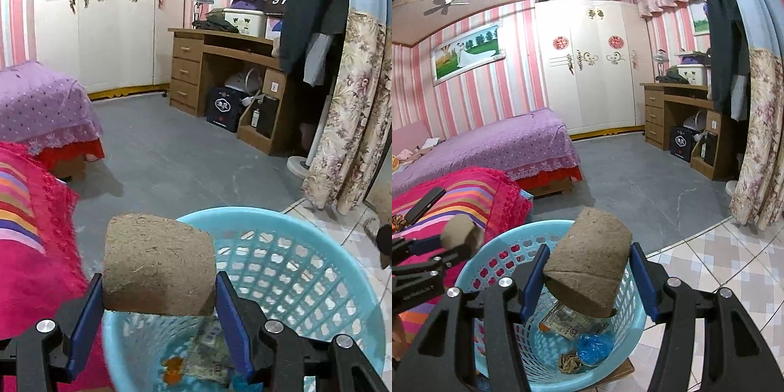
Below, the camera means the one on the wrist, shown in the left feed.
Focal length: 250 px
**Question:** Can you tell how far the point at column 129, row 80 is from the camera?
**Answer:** 233.5 centimeters

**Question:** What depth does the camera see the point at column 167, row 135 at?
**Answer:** 165.1 centimeters

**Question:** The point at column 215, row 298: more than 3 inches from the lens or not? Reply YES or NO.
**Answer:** YES

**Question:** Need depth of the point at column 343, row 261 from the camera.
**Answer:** 23.0 centimeters

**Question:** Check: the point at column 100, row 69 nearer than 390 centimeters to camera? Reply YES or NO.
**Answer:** YES

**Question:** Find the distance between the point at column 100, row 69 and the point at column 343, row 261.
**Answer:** 247.7 centimeters

